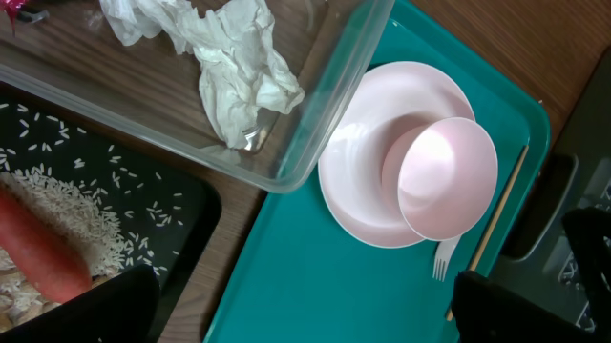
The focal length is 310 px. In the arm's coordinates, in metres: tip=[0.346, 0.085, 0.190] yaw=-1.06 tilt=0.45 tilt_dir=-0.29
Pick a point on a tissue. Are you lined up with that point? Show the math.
Tissue: pixel (234, 66)
Where the gripper would land: (233, 177)
Offset right in the image ≈ 0.001 m
Offset up in the image ≈ 0.096 m
Image right, in the arm's axes = (cos(yaw), sin(yaw)) = (cos(-1.06), sin(-1.06)) = (0.489, -0.872)
Image up, in the arm's axes = (-sin(yaw), cos(yaw)) = (0.872, 0.489)
Move = offset right × image right + offset up × image up = 0.001 × (0.489, -0.872) + 0.096 × (0.872, 0.489) = (0.084, 0.046) m
New position = tip + move = (0.346, 0.085) + (0.084, 0.046) = (0.430, 0.131) m
Distance to move = √(0.084² + 0.046²) = 0.096 m
Lined up (within 0.02 m)? 0.096 ≥ 0.02, so no
